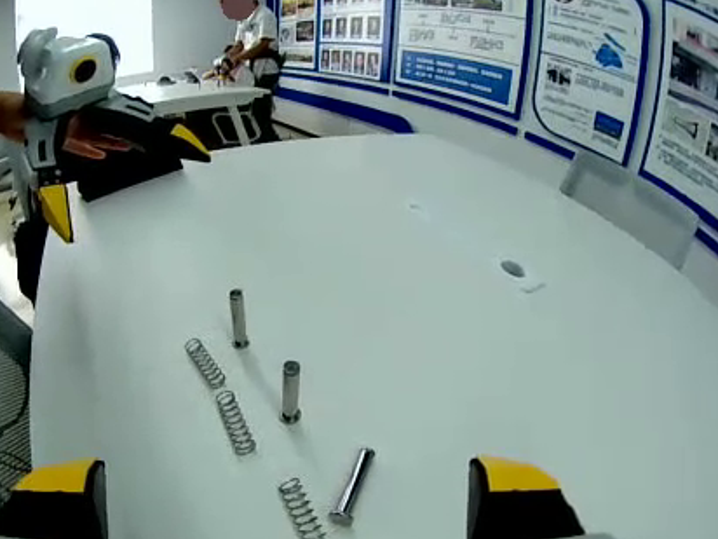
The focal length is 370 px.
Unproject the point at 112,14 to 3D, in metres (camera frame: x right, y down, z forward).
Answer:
(-2.624, -3.074, 2.777)

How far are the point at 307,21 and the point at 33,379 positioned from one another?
4.279m

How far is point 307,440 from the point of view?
247 mm

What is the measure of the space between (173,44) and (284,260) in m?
4.575

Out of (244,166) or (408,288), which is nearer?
(408,288)

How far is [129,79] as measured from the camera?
335.9 cm

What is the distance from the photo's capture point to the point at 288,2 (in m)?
3.525

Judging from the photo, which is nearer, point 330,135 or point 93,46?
point 93,46

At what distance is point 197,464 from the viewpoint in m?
0.212

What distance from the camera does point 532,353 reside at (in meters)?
0.364

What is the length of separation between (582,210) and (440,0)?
2182 mm

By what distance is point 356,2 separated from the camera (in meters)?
2.760

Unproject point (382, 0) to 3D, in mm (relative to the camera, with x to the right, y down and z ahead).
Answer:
(320, -2269, 2525)

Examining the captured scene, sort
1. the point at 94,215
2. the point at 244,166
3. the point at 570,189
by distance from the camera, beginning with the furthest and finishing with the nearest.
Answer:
1. the point at 570,189
2. the point at 244,166
3. the point at 94,215

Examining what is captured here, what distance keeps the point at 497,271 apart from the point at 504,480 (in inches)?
17.13

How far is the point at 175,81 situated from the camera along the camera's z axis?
119.67 inches

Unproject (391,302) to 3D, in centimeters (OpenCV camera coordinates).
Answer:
(3.6, 3.6, 40.4)

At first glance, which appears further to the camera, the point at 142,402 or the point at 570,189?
the point at 570,189

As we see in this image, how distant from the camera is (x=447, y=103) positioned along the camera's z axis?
2.482 meters

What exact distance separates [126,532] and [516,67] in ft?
8.427

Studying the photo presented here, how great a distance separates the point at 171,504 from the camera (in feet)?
0.595

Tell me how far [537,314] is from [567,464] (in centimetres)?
20.9

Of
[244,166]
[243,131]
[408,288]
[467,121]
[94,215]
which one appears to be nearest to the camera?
[408,288]
